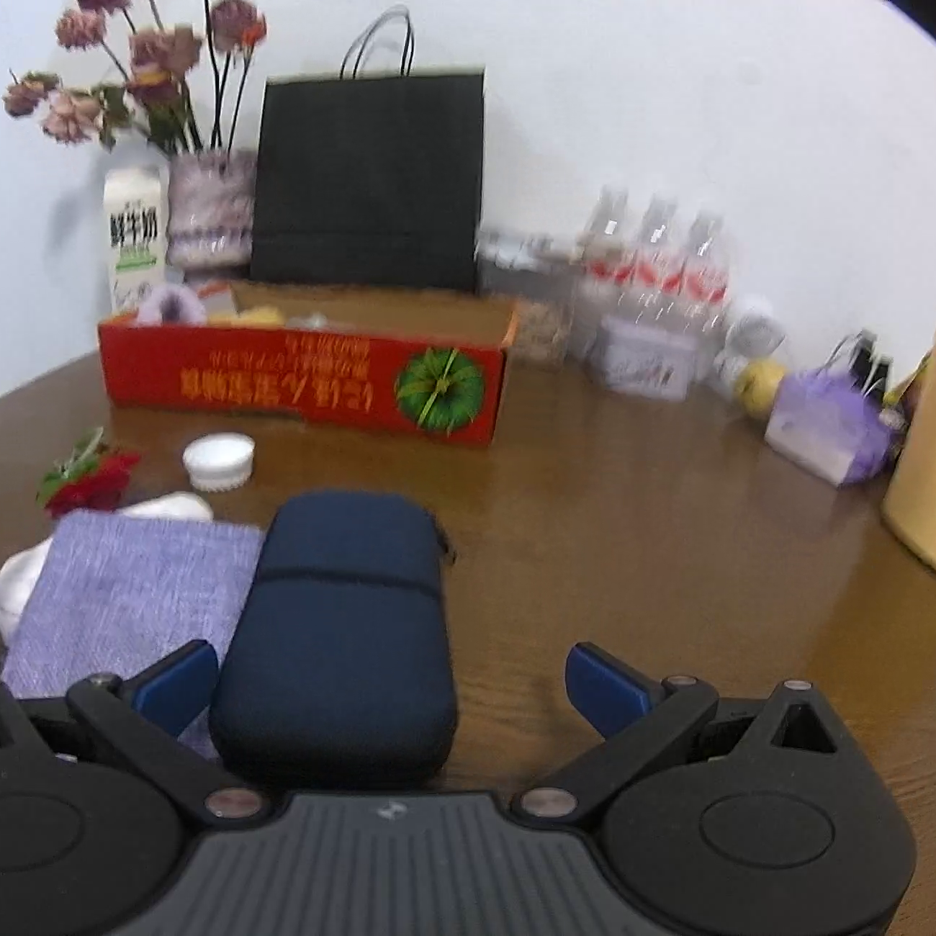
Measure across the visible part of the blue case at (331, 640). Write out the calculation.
Real size ≈ 6.7 cm
Opposite edges: (232, 640), (448, 640)
Apparent size = 448 − 232 = 216 px
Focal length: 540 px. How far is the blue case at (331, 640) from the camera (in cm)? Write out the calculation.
Depth = focal length × real size ÷ apparent size = 540 × 6.7 ÷ 216 = 16.8 cm
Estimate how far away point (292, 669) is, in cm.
14.5
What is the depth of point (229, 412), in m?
0.386
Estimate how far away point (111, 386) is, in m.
0.398
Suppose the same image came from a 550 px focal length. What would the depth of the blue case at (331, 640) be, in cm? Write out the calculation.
Depth = focal length × real size ÷ apparent size = 550 × 6.7 ÷ 216 = 17.1 cm
